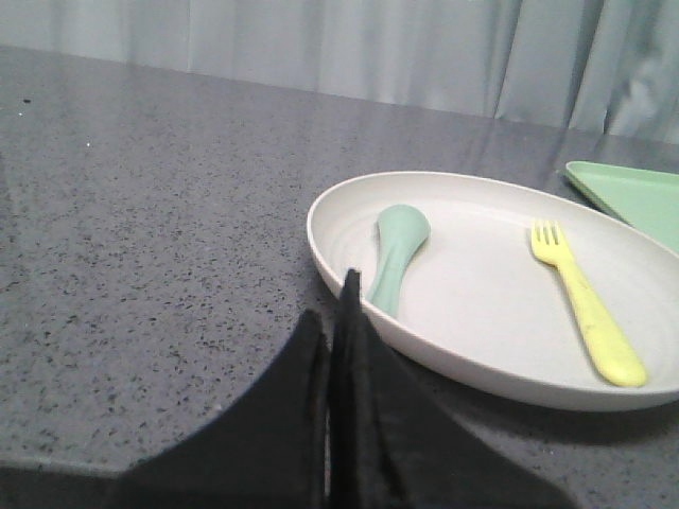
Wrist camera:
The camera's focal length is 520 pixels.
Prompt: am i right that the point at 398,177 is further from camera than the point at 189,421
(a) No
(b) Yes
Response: b

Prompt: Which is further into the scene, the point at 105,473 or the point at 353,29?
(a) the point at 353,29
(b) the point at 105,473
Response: a

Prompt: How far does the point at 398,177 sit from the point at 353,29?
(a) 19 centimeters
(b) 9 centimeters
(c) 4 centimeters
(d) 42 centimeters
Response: d

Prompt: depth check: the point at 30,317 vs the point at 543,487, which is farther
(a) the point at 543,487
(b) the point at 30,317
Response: b

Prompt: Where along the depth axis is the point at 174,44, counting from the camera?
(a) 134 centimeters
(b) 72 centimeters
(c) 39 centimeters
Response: b

